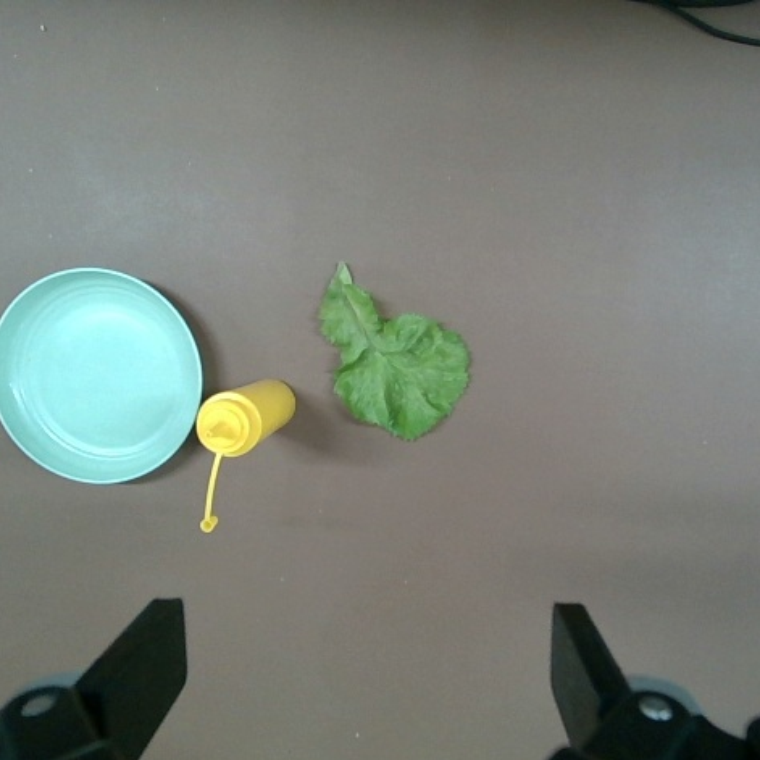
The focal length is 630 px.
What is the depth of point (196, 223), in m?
0.573
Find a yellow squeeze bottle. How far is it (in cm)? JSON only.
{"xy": [244, 415], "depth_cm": 44.1}
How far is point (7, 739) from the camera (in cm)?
9.7
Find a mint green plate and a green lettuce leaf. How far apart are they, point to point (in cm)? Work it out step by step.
Mint green plate: pixel (94, 355), depth ≈ 58.5 cm
Green lettuce leaf: pixel (402, 375), depth ≈ 57.4 cm
Offset in the image plane ≈ 29.1 cm
Depth offset = 58.5 - 57.4 = 1.1 cm
Total distance = √(offset in the image plane² + depth offset²) = √(29.1² + 1.1²) = 29.1 cm
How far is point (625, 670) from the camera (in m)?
0.613
